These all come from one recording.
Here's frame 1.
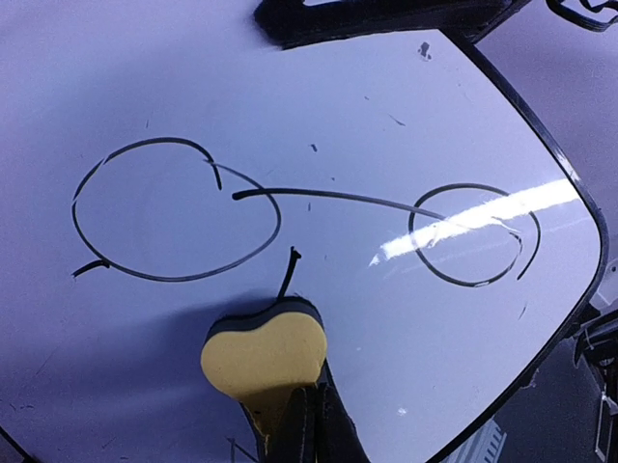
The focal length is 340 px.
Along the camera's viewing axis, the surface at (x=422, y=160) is 0.104 m out.
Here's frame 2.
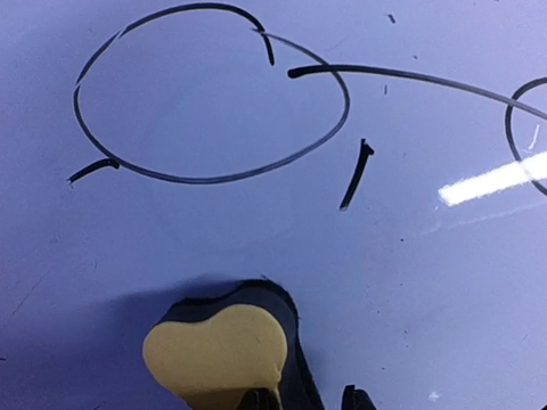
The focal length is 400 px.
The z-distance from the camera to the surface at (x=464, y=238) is 0.096 m.
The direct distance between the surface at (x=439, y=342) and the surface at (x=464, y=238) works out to 0.031 m.
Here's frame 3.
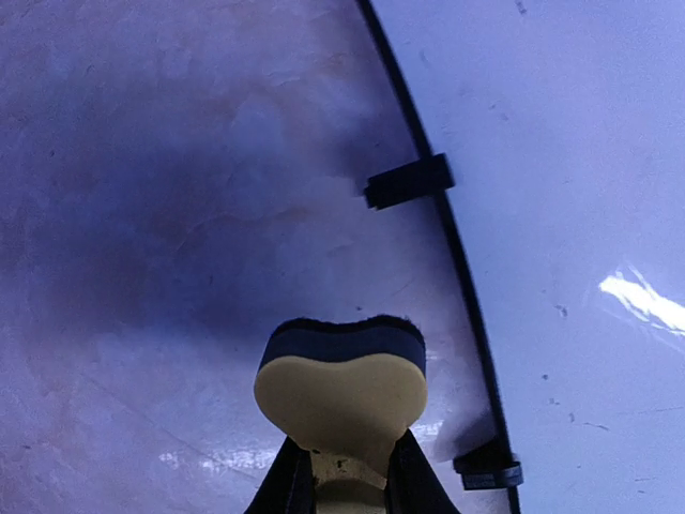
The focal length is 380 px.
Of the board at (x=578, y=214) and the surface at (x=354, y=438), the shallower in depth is the surface at (x=354, y=438).
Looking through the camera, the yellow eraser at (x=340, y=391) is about 0.074 m away.
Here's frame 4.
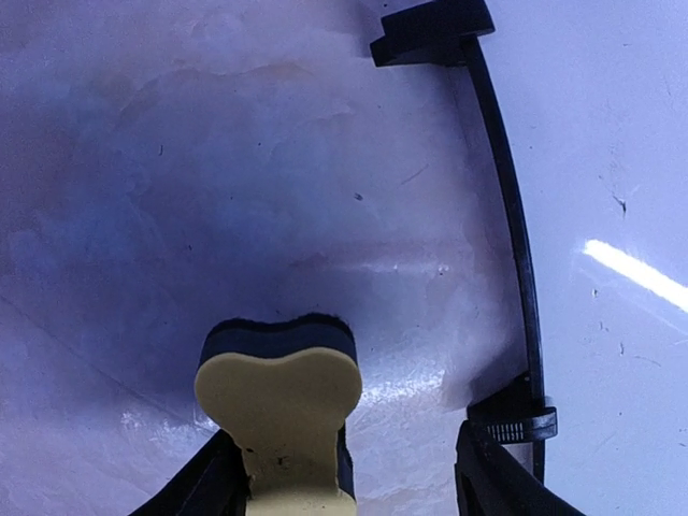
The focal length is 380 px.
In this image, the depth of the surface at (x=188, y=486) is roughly 0.063 m.
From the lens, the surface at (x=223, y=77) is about 0.107 m away.
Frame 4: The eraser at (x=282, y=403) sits 0.078 m from the camera.
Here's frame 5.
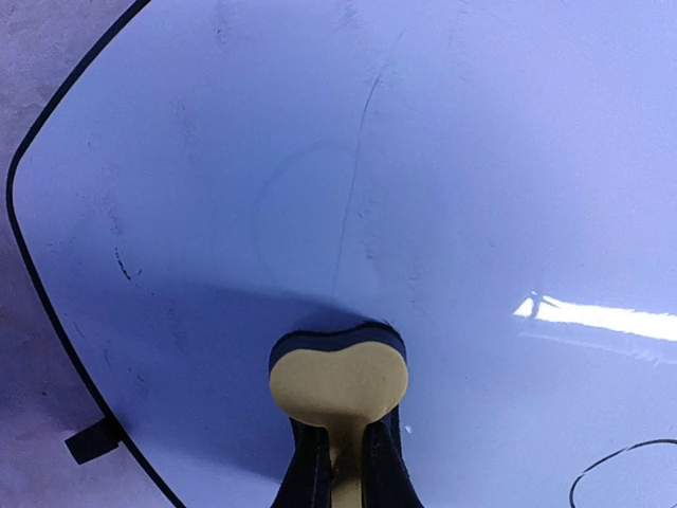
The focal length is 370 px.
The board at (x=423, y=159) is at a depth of 0.099 m.
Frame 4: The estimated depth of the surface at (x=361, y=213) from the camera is 0.127 m.
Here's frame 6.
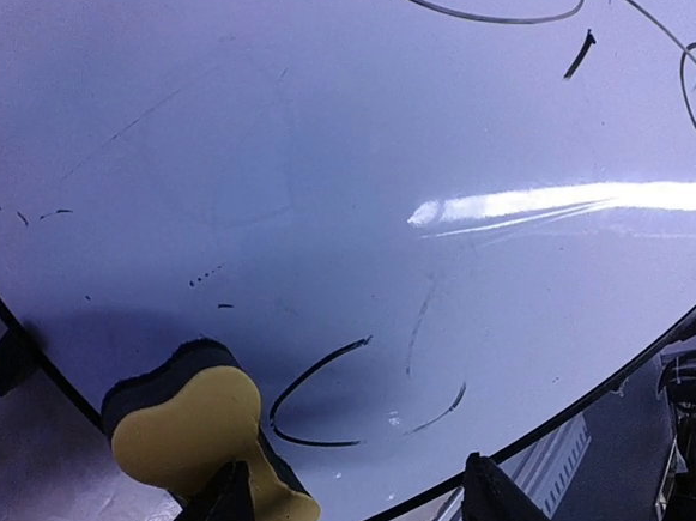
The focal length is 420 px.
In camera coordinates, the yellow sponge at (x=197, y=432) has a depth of 0.086 m.
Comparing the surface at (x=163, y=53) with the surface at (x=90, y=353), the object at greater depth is the surface at (x=90, y=353).
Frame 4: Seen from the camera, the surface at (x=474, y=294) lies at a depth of 0.146 m.
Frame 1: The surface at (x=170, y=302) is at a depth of 0.108 m.
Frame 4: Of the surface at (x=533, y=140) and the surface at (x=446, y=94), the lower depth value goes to the surface at (x=533, y=140).
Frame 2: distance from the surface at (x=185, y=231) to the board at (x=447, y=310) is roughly 0.074 m
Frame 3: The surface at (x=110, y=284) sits 0.141 m from the camera.
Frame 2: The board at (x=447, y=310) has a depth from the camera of 0.100 m.
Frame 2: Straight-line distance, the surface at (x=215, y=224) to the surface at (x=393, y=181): 0.047 m.
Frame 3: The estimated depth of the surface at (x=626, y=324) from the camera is 0.119 m.
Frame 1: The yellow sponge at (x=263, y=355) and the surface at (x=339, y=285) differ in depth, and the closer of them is the yellow sponge at (x=263, y=355).
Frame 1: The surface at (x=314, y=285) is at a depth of 0.108 m.
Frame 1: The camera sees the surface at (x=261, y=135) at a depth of 0.103 m.
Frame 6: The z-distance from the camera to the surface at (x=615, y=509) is 0.397 m.
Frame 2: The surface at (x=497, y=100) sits 0.089 m from the camera.
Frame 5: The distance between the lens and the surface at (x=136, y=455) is 0.137 m.
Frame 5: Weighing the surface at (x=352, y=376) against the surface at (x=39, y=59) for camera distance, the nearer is the surface at (x=352, y=376).
